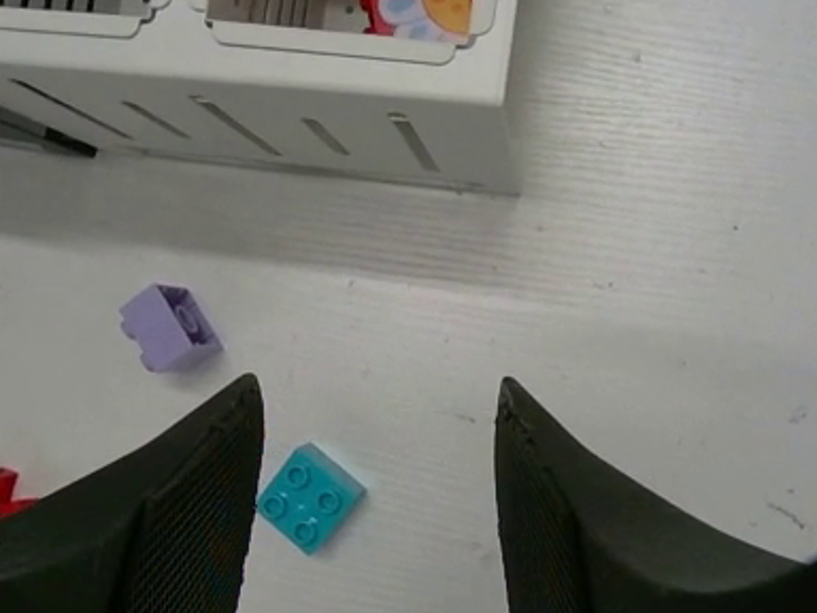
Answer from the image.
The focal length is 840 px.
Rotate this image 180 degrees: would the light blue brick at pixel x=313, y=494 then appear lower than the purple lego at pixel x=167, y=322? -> No.
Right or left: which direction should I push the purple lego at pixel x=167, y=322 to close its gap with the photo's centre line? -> Right.
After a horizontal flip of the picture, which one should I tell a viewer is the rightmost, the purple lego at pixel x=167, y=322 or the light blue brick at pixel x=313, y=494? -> The purple lego.
